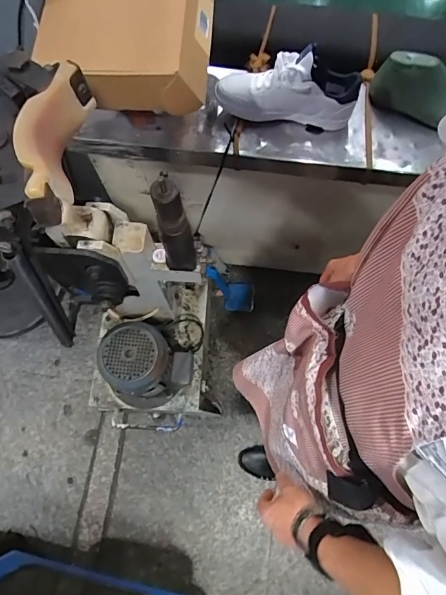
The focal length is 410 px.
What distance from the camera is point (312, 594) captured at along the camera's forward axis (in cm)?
114.9

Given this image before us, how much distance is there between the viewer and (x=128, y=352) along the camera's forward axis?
3.111ft

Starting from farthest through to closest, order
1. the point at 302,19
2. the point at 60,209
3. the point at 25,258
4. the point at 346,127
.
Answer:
the point at 302,19
the point at 346,127
the point at 25,258
the point at 60,209

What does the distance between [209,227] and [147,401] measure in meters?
0.54

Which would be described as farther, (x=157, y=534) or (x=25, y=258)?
(x=157, y=534)

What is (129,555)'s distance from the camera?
1208mm

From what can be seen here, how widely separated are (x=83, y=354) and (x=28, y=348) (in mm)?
188

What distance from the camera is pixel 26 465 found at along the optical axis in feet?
4.26

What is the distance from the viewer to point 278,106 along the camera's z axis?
0.82 meters

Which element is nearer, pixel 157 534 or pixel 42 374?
pixel 157 534

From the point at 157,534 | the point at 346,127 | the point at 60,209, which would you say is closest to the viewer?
the point at 60,209

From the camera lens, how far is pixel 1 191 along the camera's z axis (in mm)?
474

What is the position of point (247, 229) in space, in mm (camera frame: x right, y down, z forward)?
(76, -207, 1255)

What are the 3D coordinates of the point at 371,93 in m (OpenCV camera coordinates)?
(0.313, -0.429, 0.868)

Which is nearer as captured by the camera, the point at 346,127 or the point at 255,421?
the point at 346,127

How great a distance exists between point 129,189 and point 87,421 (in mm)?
751

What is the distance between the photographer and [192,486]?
1269mm

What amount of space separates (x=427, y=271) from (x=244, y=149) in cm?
63.9

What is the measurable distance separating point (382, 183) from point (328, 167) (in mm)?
121

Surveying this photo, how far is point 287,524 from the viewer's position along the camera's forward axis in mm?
541

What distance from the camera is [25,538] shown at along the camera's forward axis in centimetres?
121.7

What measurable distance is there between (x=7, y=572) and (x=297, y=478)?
65.1 centimetres

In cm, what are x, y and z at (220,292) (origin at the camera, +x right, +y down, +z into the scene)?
(-1.0, -1.9, 144.0)
